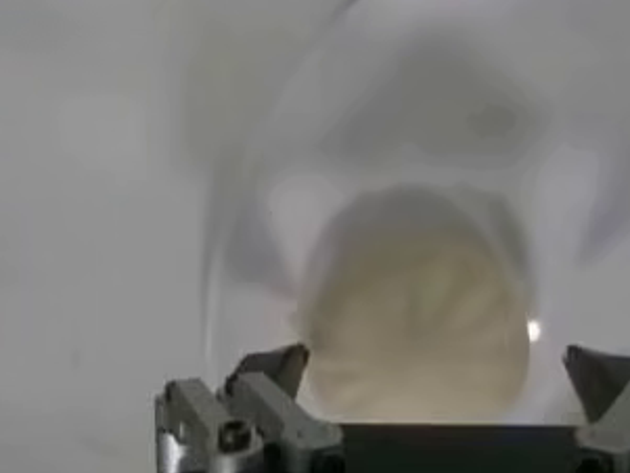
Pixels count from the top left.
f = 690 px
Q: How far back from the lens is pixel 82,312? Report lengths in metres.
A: 0.276
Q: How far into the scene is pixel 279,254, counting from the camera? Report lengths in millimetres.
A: 251
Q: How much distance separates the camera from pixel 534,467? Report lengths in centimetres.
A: 14.8
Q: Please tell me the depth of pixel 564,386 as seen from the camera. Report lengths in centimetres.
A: 25.6
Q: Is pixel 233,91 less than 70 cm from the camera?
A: yep
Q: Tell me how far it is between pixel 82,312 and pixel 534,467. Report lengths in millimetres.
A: 188
